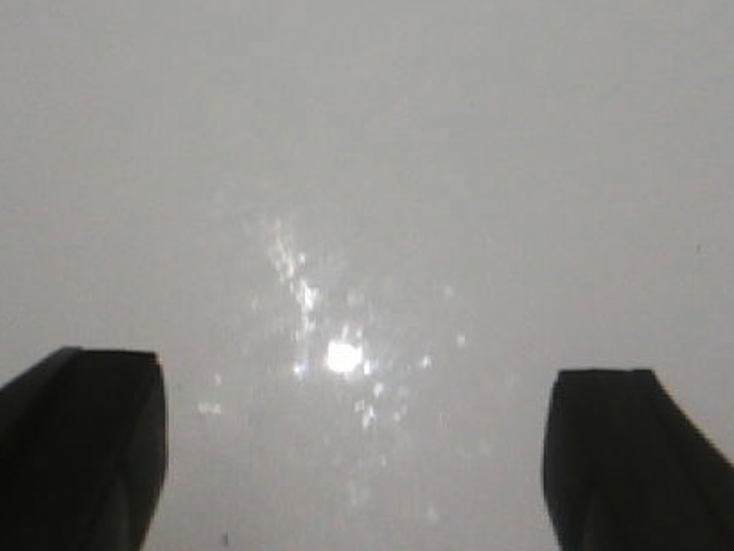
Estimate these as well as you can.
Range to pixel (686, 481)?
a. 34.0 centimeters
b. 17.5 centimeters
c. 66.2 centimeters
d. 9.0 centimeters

d

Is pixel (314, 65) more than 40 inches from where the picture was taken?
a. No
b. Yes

a

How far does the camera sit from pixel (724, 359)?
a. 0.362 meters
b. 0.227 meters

a

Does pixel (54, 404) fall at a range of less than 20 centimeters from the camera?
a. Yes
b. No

a

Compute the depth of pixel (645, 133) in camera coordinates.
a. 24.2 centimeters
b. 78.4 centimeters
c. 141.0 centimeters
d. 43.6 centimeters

d

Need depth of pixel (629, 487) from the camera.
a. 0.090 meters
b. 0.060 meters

a

